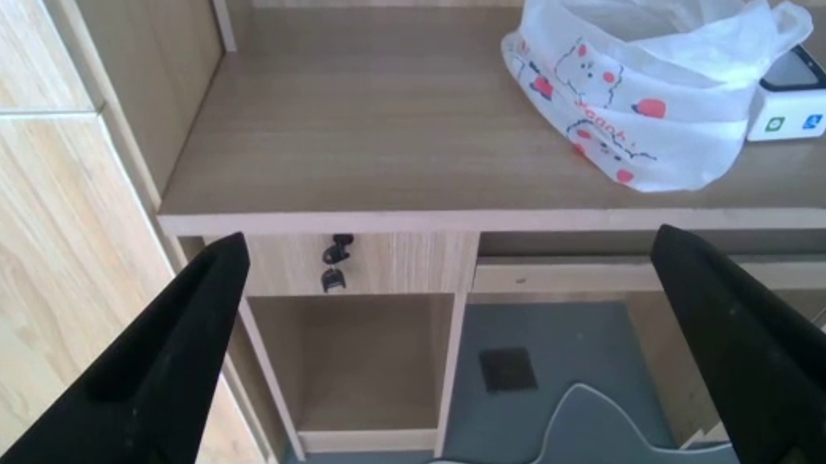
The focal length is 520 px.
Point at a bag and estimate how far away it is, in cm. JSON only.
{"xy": [653, 78], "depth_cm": 44.9}
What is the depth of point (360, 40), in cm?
68.3
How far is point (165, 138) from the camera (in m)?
0.491
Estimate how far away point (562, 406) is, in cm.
105.1
